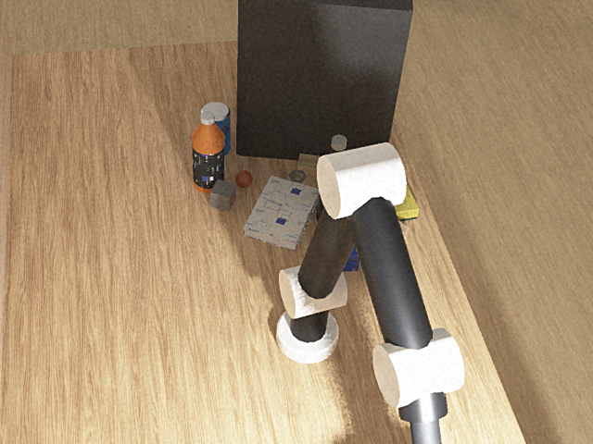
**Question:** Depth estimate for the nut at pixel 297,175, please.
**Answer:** approx. 2.03 meters

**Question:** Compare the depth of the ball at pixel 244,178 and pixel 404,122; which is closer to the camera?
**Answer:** the ball at pixel 244,178

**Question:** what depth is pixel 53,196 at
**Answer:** approx. 1.95 meters

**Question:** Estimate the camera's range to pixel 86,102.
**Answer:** approx. 2.17 meters

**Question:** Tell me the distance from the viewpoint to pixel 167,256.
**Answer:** approx. 1.86 meters

